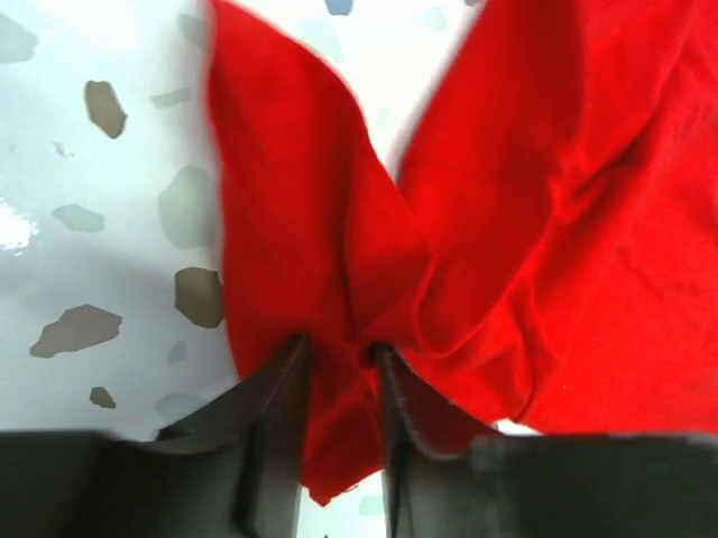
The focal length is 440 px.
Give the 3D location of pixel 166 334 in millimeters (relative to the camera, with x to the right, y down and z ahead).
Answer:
(-61, 19, 132)

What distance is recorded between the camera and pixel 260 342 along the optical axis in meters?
0.147

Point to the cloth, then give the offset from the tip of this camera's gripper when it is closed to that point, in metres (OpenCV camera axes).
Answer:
[539,224], offset (0.074, -0.043, 0.019)

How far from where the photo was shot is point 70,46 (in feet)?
0.344

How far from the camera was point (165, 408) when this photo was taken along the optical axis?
5.41 inches

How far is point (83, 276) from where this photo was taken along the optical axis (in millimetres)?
118

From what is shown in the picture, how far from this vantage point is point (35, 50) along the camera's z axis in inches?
4.02

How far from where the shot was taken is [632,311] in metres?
0.245

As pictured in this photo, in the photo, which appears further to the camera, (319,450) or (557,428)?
(557,428)

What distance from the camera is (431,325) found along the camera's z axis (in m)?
0.164

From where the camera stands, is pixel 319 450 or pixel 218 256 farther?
pixel 319 450

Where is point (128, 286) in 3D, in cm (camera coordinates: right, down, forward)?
(-6.8, 0.4, 12.4)

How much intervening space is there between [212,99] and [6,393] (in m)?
0.098

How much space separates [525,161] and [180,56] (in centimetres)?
12.5

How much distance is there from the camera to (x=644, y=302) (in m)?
0.249

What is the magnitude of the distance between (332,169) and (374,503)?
0.471 feet

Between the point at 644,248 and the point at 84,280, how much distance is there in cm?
25.3
